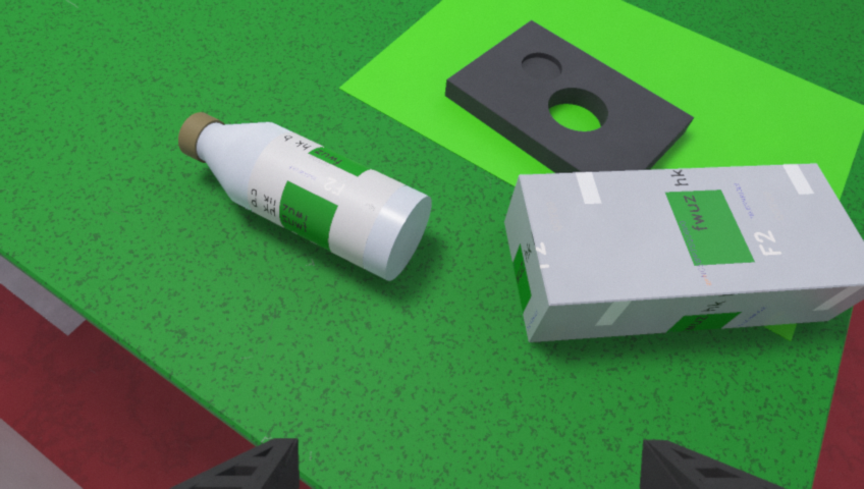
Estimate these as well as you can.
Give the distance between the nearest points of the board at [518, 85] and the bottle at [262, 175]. 10.2 centimetres.
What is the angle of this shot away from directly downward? 32°.
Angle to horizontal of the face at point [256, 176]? 44°.
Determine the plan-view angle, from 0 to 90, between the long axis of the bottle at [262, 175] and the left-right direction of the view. 28°.
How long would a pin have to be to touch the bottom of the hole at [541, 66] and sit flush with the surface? 0.5 centimetres.
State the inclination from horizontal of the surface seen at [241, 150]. 22°.
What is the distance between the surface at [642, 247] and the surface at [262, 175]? 22.0 centimetres.
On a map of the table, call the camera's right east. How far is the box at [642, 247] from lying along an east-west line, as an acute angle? 6°.
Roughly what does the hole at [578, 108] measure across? 4.5 centimetres.
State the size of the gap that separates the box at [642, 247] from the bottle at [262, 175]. 5.1 centimetres.
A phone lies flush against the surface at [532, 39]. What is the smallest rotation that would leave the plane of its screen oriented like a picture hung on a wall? 90°.
